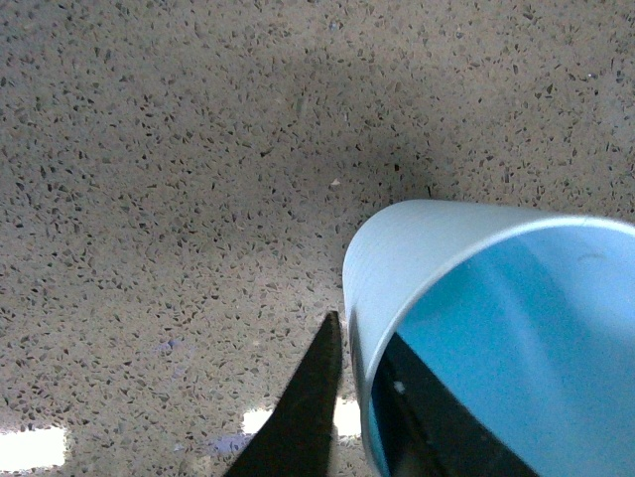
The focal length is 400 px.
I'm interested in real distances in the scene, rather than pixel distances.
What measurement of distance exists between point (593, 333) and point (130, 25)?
180 mm

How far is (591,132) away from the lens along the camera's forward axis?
17.3 centimetres

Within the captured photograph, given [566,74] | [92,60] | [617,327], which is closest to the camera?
[617,327]

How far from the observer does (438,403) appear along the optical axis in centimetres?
6.8

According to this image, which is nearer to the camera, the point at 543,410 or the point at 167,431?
the point at 543,410

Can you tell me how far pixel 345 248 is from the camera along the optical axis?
0.523 ft

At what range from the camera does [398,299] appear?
76mm

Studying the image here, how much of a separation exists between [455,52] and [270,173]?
0.091 metres

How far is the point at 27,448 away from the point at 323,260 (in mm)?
131

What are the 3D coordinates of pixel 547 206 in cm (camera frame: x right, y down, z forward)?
(10.1, -1.7, 17.2)

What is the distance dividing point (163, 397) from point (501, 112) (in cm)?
17.9

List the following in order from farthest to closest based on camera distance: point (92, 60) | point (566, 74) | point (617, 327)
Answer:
1. point (566, 74)
2. point (92, 60)
3. point (617, 327)

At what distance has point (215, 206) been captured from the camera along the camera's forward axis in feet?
0.492

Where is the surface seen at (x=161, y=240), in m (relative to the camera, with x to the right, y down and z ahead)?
(-0.058, -0.001, 0.148)

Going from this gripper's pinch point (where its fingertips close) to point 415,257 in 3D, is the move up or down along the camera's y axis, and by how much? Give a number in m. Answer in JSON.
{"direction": "up", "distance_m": 0.018}

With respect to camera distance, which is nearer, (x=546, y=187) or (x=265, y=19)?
(x=265, y=19)

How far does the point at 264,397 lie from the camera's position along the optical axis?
0.520 ft

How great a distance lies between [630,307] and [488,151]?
88mm

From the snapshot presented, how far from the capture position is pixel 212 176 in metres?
0.149

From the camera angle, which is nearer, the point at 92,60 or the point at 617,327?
the point at 617,327

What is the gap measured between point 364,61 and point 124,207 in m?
0.108

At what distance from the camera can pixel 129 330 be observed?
14.8 cm

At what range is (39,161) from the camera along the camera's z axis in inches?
5.46

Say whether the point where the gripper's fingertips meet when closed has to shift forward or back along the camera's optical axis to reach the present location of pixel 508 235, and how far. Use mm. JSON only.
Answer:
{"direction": "back", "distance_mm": 33}

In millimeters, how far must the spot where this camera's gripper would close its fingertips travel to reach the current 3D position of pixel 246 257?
65

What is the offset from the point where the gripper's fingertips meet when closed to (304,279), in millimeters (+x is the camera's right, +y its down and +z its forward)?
(-14, -7, 56)

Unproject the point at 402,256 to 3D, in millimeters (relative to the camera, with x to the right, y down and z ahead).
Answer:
(20, 3, 92)
